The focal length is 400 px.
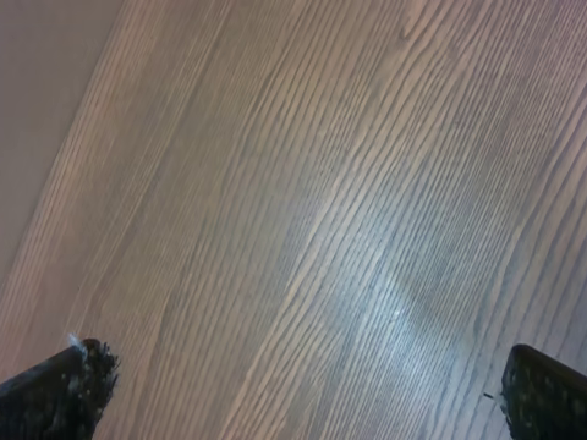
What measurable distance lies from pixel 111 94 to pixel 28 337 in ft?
1.088

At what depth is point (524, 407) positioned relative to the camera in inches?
3.42

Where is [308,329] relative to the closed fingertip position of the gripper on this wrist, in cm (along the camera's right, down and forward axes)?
(1.1, 7.1, 28.7)

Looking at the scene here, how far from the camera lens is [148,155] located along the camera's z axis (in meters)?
0.486

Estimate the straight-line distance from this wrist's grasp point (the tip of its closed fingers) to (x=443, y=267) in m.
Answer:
0.277

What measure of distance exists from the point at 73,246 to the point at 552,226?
530 mm

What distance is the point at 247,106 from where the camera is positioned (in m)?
0.440

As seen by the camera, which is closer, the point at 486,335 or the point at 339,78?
the point at 486,335

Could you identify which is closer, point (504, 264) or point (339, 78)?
point (504, 264)

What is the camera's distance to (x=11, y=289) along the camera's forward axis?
54.9cm

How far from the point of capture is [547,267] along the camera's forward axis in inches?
12.20

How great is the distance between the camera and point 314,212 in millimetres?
394

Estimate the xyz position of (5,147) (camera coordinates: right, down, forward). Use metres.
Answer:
(-0.349, -0.088, 0.495)

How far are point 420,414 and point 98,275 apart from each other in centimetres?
39.3

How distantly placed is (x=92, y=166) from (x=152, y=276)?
17.5 centimetres

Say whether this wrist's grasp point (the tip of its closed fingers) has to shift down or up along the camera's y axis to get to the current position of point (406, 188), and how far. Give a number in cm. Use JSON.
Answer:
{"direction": "up", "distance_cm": 6.3}

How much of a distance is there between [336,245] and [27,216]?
0.436 metres

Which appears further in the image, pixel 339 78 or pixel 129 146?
pixel 129 146

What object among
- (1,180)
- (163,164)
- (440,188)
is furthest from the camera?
(1,180)

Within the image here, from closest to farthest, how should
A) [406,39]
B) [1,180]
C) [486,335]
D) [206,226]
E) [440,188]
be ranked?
[486,335] → [440,188] → [406,39] → [206,226] → [1,180]

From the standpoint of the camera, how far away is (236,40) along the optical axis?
0.457 metres

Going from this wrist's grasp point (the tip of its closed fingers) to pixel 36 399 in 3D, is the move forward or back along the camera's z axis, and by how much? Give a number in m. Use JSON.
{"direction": "back", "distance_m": 0.026}

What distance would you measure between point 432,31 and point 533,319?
0.275 meters

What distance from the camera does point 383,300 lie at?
357 millimetres

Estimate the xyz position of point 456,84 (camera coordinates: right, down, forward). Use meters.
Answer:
(0.150, -0.124, 0.355)

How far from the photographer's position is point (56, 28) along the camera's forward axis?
49.0 centimetres

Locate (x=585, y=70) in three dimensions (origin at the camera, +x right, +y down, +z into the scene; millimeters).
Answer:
(244, -125, 316)
